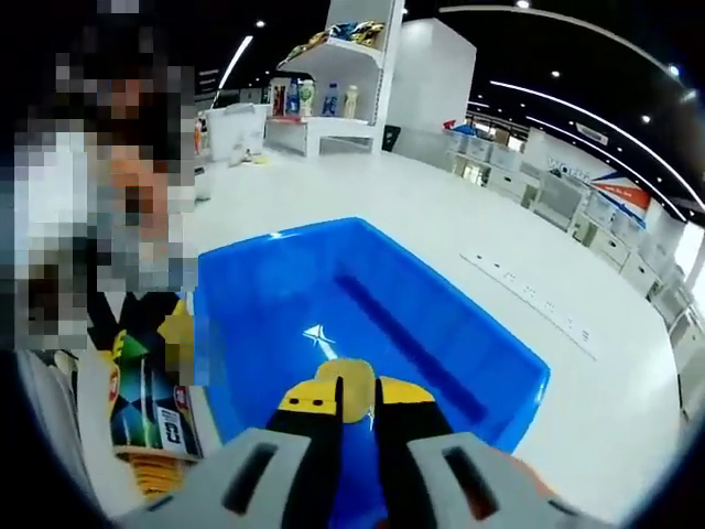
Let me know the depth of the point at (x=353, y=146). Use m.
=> 1.203
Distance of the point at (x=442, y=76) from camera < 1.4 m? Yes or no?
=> no
